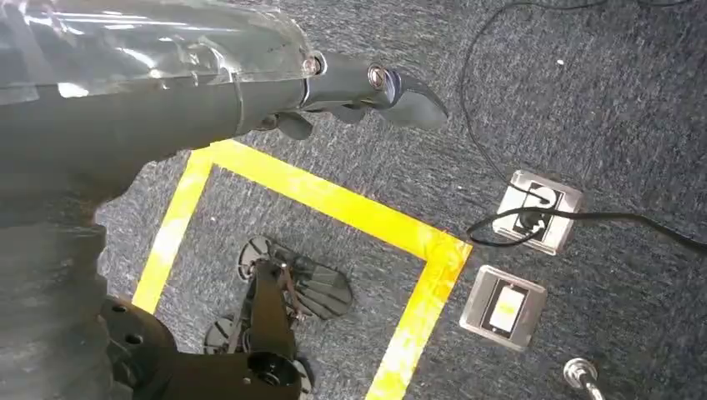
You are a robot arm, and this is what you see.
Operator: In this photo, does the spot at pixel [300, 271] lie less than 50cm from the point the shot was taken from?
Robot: Nope.
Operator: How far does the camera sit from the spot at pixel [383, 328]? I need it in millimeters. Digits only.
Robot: 707
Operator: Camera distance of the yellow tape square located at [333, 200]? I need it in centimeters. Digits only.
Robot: 72.4
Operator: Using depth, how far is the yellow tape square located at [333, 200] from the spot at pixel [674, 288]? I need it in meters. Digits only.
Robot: 0.631
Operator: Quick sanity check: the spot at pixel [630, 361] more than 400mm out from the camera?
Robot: Yep.
